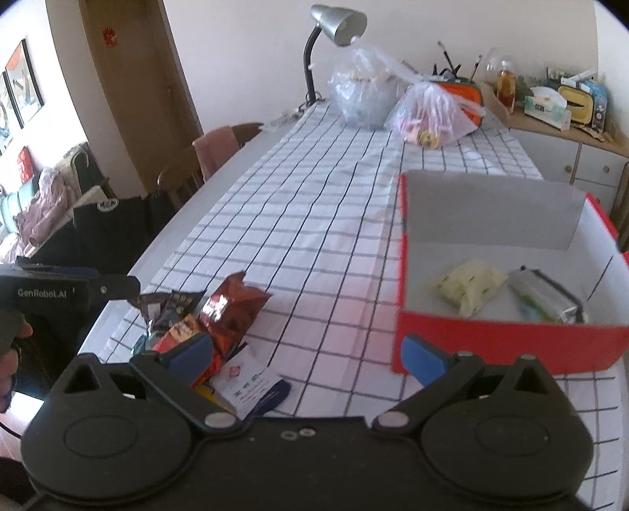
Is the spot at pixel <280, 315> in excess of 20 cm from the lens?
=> Yep
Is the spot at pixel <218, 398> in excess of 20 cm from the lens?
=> Yep
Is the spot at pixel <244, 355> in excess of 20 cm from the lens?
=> Yep
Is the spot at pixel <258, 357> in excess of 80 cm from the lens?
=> Nope
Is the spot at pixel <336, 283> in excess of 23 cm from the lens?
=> Yep
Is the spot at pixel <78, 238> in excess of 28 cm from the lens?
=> Yep
